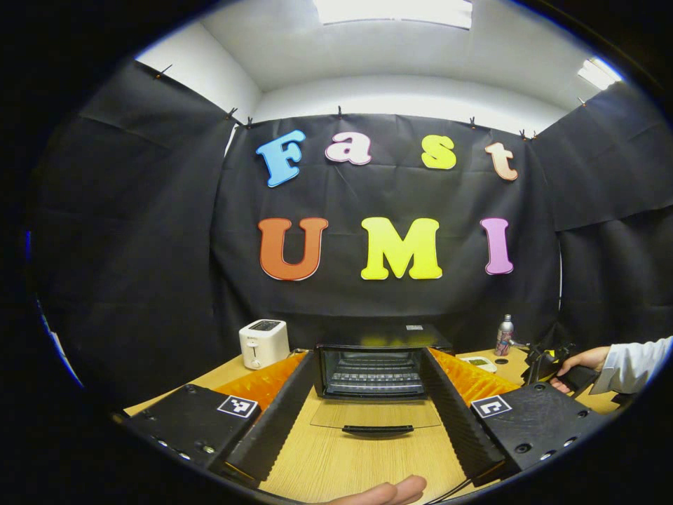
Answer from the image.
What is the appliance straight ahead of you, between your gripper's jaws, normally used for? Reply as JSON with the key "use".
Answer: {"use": "baking, roasting or heating food"}
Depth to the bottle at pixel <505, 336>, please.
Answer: ~57.7 cm
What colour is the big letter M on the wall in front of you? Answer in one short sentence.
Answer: The letter M is yellow.
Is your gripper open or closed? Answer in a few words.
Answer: It is open.
